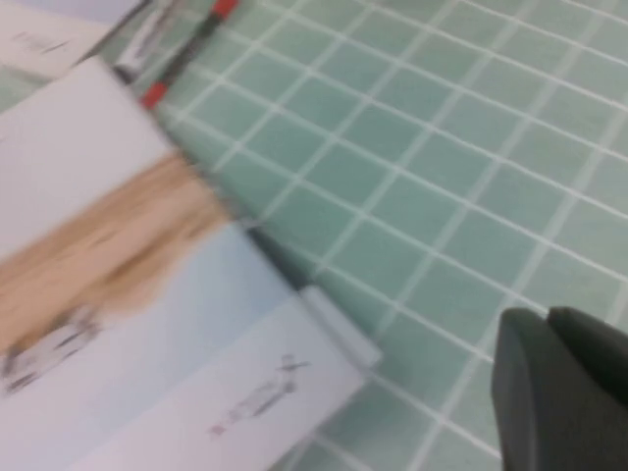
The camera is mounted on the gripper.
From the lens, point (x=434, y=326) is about 307 millimetres away.
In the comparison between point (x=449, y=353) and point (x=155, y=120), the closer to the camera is point (x=449, y=353).
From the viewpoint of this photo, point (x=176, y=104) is 399 millimetres away.
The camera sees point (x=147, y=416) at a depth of 270 millimetres.
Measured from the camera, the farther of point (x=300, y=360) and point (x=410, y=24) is point (x=410, y=24).
